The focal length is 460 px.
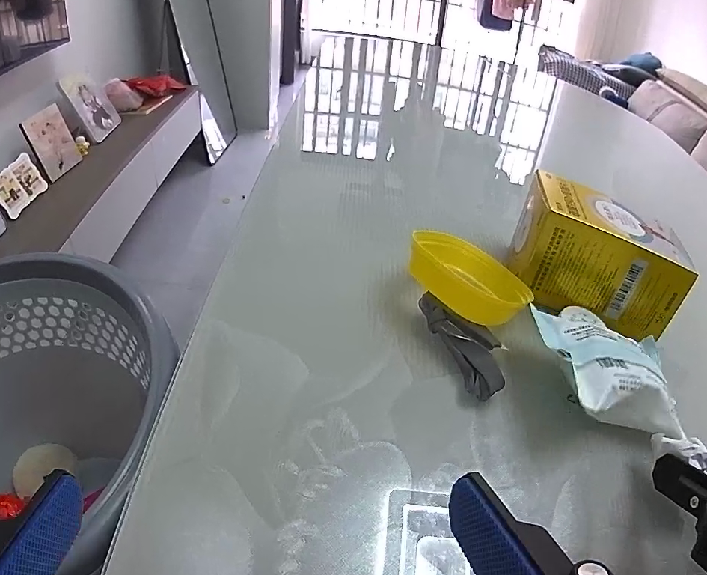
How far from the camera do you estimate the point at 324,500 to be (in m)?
0.167

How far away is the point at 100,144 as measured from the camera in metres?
1.187

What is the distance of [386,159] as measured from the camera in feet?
1.359

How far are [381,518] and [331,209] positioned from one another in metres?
0.224

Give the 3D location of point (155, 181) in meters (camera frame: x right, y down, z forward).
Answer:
(-0.617, -0.356, 1.353)

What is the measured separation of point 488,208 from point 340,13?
12.337 ft

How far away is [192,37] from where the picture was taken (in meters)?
1.726

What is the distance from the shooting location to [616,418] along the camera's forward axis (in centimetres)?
19.5

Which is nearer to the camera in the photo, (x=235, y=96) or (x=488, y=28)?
(x=235, y=96)

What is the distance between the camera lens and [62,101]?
1.100 meters

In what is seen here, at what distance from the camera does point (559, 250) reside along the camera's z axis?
0.832 feet

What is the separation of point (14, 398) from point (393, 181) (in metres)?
0.390

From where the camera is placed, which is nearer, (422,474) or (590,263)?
(422,474)

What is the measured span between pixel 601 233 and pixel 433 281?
0.110 meters

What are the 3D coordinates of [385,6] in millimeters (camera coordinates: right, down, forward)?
(381, -2387, 3386)

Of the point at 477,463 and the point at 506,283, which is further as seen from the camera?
the point at 506,283

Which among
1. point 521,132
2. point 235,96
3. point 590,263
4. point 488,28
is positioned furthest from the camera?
point 488,28

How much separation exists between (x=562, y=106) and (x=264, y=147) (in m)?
1.649

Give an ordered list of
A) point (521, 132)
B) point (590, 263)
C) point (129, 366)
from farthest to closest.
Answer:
point (521, 132), point (129, 366), point (590, 263)

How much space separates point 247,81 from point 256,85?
0.184 ft

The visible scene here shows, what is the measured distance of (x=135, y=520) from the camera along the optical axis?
5.70 inches

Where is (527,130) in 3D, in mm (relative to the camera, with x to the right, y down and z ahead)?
(248, -220, 583)

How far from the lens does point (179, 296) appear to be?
1289mm
